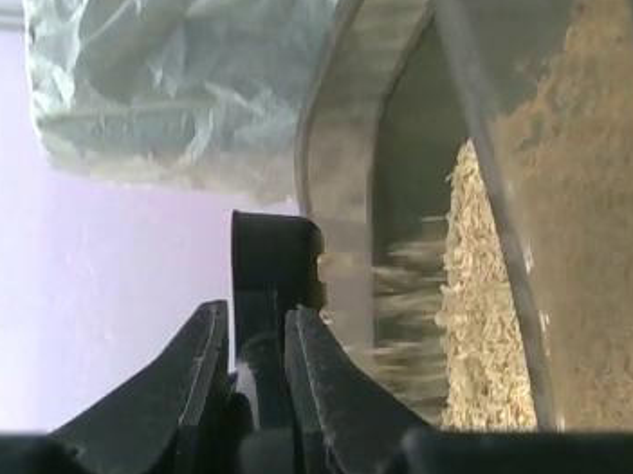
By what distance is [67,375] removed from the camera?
0.875 meters

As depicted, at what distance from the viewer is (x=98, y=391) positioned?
878 millimetres

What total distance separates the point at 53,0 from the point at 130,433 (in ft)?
1.247

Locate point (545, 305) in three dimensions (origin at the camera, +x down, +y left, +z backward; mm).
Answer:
(16, -53, -167)

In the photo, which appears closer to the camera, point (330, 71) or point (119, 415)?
point (119, 415)

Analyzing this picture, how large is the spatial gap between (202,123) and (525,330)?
1.074ft

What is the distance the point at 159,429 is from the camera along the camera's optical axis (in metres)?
0.080

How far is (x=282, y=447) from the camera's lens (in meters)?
0.092

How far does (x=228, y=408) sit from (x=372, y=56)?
258 millimetres

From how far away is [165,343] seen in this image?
0.908m

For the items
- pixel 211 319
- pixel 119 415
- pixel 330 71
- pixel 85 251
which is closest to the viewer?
pixel 119 415

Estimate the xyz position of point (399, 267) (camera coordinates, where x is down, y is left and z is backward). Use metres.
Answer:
(0.017, -0.047, -0.410)

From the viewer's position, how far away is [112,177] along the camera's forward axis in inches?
20.06

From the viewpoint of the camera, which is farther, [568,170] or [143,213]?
[143,213]

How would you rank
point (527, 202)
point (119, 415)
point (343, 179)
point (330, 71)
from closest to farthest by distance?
point (119, 415) < point (527, 202) < point (330, 71) < point (343, 179)

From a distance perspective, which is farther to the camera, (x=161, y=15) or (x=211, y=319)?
(x=161, y=15)

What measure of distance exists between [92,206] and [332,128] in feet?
2.069

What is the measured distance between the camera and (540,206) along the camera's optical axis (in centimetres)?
17.1

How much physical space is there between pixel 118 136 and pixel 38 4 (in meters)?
0.094

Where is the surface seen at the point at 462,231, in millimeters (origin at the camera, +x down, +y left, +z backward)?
(-3, -81, -404)

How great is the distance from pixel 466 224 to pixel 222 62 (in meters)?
0.175

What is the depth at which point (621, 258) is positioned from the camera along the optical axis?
166 mm

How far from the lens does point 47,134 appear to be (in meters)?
0.454
